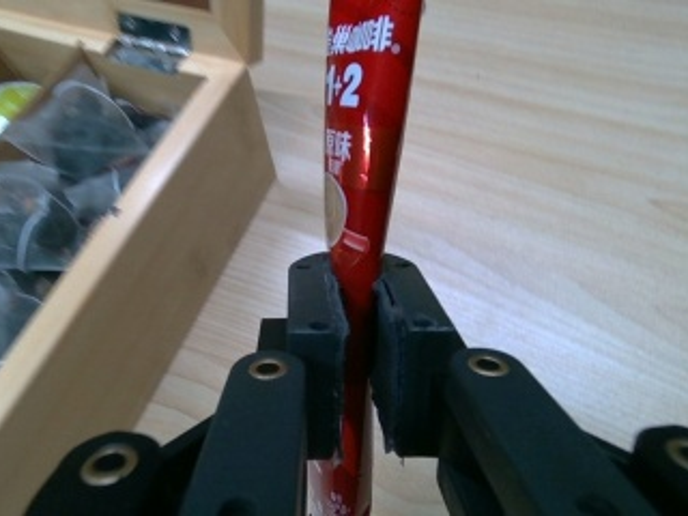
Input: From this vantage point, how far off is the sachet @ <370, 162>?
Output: 83 millimetres or so.
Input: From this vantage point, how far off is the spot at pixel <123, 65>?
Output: 195 millimetres or so.
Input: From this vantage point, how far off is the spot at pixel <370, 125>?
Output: 80 millimetres or so.
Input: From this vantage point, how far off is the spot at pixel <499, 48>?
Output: 289 millimetres or so.
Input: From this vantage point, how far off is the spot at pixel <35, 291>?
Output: 165 millimetres or so.
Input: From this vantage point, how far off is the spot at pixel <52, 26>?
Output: 203 millimetres or so.
